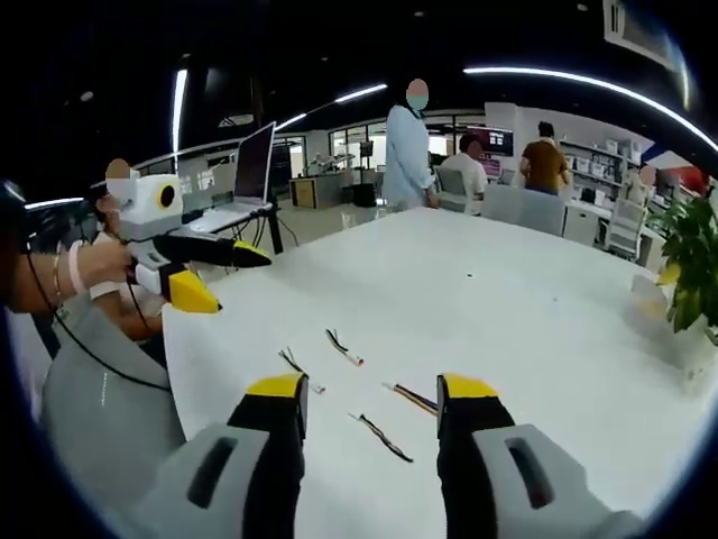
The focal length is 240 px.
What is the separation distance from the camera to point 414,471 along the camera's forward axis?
0.168 metres

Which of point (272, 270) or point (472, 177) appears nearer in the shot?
point (272, 270)

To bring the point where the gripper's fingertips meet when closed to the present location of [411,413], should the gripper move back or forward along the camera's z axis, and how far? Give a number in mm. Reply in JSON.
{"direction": "forward", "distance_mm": 106}

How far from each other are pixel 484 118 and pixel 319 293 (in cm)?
600.8

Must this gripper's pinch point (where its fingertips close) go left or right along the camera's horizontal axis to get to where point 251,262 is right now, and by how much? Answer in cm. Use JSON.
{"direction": "left", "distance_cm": 12.3}

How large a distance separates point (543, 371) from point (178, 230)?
51.1 centimetres

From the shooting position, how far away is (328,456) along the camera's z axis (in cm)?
18.8

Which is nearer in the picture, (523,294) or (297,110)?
(523,294)

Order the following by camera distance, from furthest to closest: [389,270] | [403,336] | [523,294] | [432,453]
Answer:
[389,270] → [523,294] → [403,336] → [432,453]

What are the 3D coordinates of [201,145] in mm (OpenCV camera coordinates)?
(-4125, -3211, 4148)

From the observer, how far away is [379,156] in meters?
5.698

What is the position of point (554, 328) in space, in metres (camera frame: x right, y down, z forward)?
(0.340, 0.098, 0.320)

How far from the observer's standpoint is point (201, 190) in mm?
4373

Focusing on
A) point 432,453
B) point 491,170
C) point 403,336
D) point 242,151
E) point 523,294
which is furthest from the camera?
point 491,170

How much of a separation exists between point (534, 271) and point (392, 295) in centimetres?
40.5

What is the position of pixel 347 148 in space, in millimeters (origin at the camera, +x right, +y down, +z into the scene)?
(-526, -3345, 5658)

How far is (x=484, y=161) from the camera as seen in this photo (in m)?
3.232

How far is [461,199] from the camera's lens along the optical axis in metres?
2.362

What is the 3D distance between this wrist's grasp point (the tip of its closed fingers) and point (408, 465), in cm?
14.6

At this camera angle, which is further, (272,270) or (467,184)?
(467,184)

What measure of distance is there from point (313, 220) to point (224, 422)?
4.058 metres

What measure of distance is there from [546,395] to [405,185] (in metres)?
1.341

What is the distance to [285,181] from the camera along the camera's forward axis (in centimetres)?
546.8

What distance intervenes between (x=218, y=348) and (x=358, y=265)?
0.384 m

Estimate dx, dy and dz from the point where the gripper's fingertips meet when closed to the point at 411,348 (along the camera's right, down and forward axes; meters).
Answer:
(0.054, 0.054, 0.203)

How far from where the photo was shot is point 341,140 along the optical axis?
579.5 centimetres

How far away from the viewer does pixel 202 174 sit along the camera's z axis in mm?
4336
